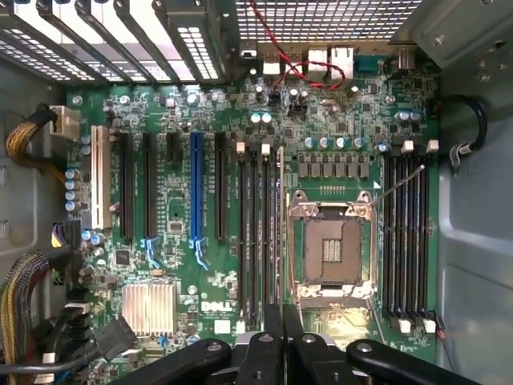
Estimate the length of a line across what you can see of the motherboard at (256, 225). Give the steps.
Physical size ≈ 30.7 cm
Opposite edges: (81, 236), (437, 215)
Size in pixels = √((437 − 81)² + (236 − 215)²) = 357 px
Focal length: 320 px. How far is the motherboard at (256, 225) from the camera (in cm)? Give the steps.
Distance = focal length × physical size ÷ size in pixels = 320 × 30.7 ÷ 357 = 27.5 cm
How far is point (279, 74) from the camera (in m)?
0.258
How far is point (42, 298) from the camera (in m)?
0.261
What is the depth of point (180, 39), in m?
0.191
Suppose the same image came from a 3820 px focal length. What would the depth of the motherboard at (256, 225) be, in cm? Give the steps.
Distance = focal length × physical size ÷ size in pixels = 3820 × 30.7 ÷ 357 = 328.5 cm
